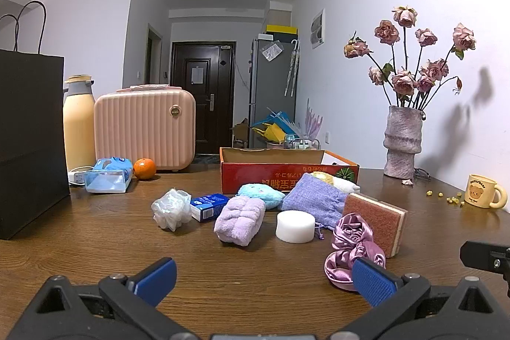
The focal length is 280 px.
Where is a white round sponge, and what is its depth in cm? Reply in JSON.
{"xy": [296, 225], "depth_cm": 40.9}
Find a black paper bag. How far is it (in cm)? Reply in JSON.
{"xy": [29, 177], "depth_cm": 38.4}
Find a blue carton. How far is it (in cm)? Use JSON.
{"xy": [206, 207], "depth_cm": 46.5}
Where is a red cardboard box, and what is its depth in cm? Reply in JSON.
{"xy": [280, 169], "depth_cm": 61.7}
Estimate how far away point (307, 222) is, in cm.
41.4
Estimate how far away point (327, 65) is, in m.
2.166
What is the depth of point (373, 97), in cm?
145.1
